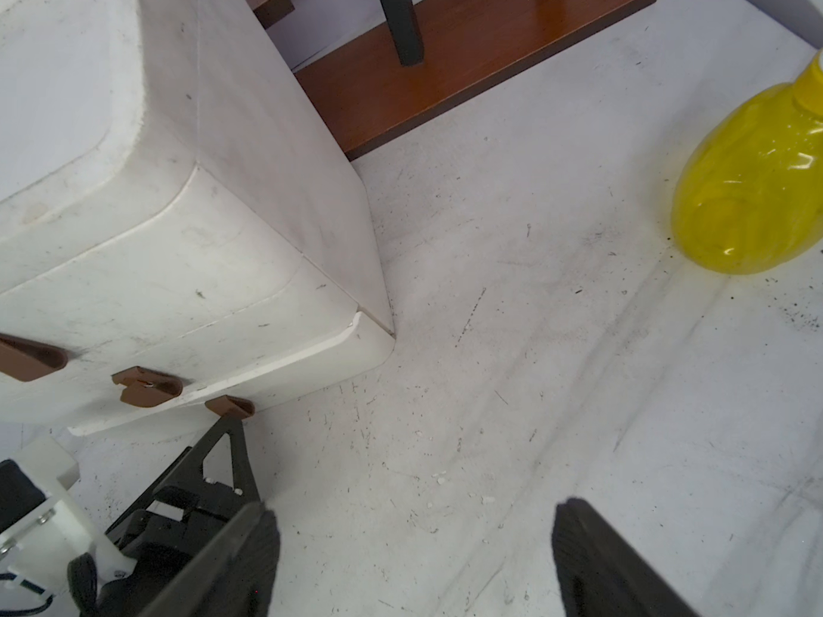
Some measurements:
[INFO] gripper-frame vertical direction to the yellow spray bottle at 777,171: Up
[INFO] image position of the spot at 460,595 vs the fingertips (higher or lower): Lower
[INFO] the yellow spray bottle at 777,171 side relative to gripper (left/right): Right
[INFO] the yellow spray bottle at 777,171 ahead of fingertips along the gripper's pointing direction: 16.4 centimeters
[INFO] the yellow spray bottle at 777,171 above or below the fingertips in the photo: Above
